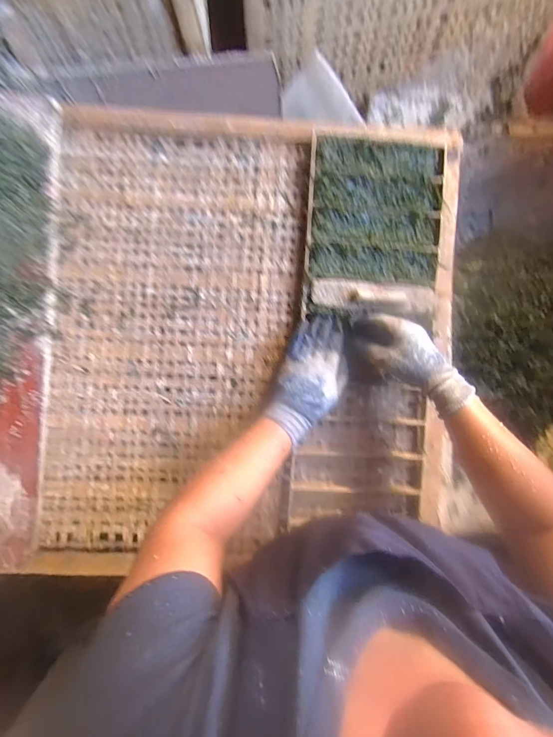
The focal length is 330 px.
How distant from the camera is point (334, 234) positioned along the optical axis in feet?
1.835

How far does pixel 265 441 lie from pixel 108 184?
0.521 meters

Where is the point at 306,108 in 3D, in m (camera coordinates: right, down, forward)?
(0.067, -0.589, 0.748)

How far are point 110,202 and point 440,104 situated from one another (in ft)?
2.745

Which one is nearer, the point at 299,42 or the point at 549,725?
the point at 549,725

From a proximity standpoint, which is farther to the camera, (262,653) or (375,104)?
(375,104)

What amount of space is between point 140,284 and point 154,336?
0.093m

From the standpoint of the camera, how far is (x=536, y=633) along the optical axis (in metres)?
0.228

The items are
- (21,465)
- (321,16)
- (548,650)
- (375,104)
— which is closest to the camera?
(548,650)

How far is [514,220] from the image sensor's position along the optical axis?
34.14 inches

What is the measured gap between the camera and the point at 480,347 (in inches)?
26.40

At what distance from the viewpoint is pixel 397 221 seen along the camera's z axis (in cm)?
57.0

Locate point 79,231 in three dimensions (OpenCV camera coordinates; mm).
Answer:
(-342, -238, 573)

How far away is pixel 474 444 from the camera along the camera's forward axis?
0.420 meters

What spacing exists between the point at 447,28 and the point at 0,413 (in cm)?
117.9

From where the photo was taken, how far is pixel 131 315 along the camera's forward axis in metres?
0.575

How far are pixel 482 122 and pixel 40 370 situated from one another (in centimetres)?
116.1

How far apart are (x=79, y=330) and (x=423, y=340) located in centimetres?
56.3

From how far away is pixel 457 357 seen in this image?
0.682 meters

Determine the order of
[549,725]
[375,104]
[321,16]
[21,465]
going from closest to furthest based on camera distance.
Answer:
[549,725] → [21,465] → [321,16] → [375,104]

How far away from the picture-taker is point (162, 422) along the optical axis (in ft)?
1.880

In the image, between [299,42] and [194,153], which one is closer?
[194,153]

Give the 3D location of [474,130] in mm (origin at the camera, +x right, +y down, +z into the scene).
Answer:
(514, -618, 857)
